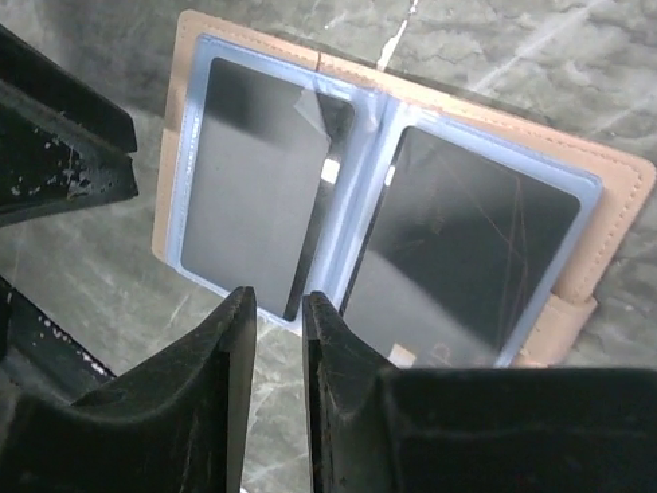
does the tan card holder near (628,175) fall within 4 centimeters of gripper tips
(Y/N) N.
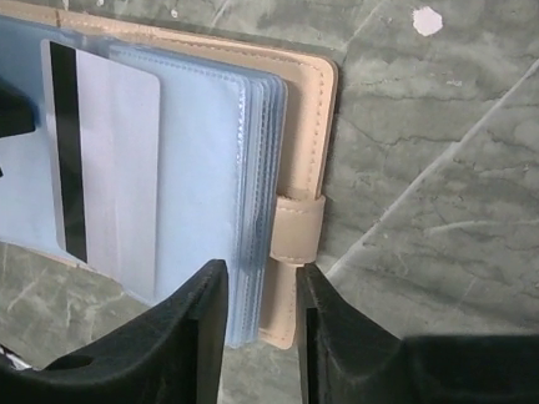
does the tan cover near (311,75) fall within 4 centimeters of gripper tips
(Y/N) N.
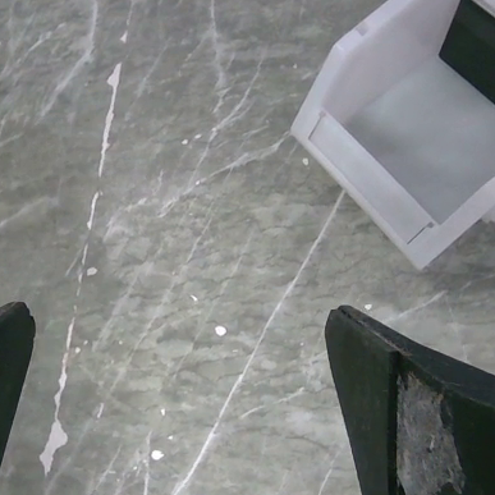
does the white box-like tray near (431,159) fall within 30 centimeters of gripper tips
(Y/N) Y.
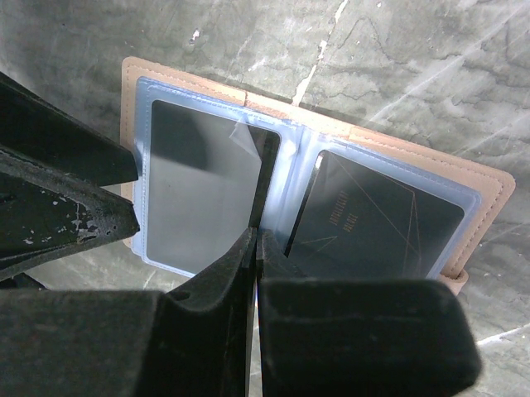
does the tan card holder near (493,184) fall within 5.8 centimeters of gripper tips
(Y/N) N.
